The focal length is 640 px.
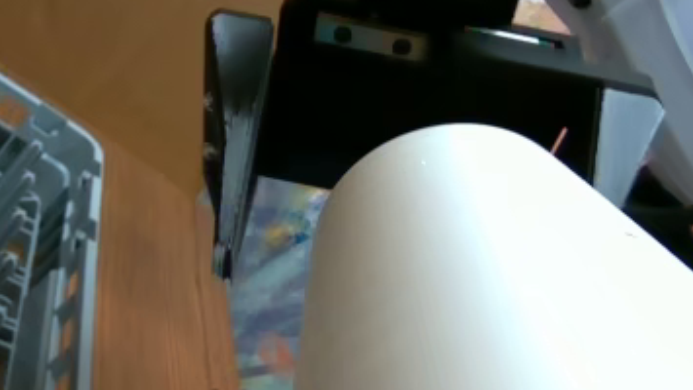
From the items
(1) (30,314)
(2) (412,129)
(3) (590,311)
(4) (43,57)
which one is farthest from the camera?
(4) (43,57)

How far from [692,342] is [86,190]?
551 mm

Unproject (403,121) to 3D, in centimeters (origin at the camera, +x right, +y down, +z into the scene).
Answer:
(1.9, -2.5, 23.0)

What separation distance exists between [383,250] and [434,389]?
0.035 metres

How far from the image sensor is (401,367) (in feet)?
0.238

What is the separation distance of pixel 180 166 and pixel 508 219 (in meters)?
0.853

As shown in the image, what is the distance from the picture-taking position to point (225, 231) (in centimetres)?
17.2

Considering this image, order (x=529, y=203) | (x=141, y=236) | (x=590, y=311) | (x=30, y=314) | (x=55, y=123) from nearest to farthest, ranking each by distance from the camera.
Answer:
(x=590, y=311) → (x=529, y=203) → (x=30, y=314) → (x=55, y=123) → (x=141, y=236)

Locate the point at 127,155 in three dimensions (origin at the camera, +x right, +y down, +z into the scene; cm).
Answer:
(-30.5, -5.5, 86.5)

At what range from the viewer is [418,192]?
0.109 meters

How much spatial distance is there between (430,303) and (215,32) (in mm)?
141

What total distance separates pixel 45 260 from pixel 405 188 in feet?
1.583

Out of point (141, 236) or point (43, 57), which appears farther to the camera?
point (43, 57)

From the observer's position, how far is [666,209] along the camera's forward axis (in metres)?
0.382

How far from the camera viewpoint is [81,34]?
2.586 ft

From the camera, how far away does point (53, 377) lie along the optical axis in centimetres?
39.9

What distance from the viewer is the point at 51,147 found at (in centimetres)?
59.3

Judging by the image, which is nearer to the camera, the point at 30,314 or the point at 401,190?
the point at 401,190

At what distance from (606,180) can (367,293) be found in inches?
4.84

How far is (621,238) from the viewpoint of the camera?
0.296 feet

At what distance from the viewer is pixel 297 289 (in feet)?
3.583

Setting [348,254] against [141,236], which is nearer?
[348,254]

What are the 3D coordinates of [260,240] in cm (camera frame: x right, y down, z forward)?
(-14.0, 7.5, 101.5)
